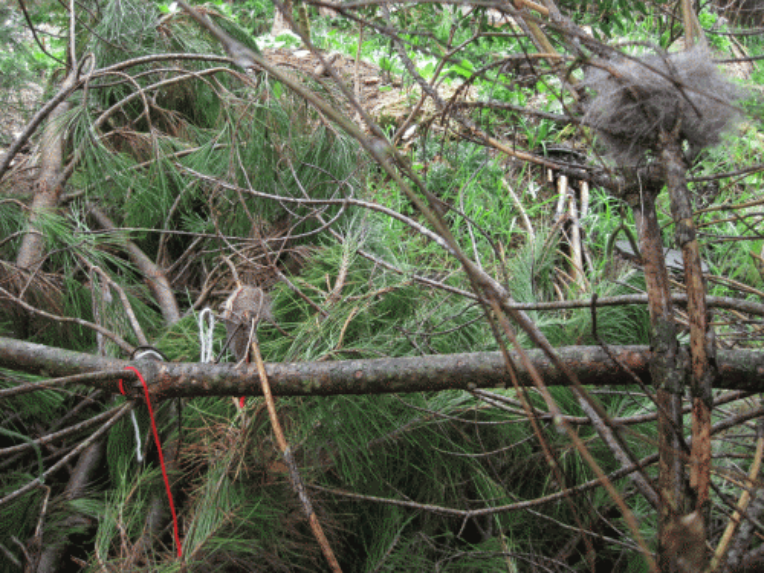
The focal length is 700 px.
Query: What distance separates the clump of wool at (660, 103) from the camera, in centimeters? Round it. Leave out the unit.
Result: 52
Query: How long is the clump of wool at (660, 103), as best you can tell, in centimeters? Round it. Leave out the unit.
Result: 12
